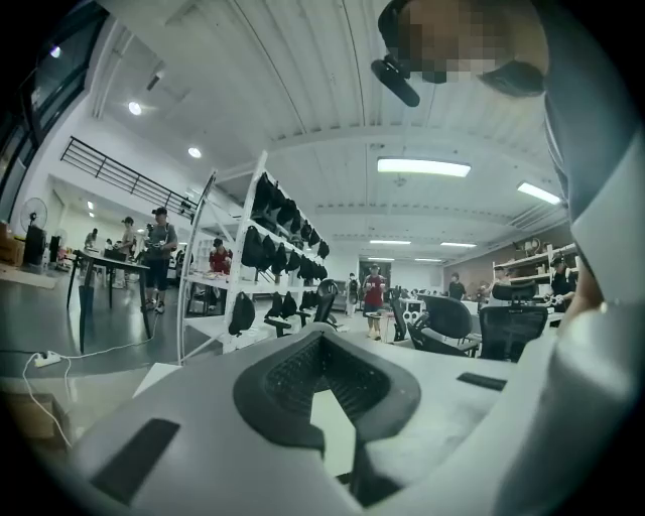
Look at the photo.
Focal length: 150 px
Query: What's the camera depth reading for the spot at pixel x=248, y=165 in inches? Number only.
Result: 40
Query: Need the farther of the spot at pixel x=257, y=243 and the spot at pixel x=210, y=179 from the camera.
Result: spot at pixel x=210, y=179
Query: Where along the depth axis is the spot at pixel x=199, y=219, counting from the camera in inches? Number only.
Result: 42
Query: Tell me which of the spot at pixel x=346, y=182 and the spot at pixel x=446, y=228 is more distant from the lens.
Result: spot at pixel x=446, y=228
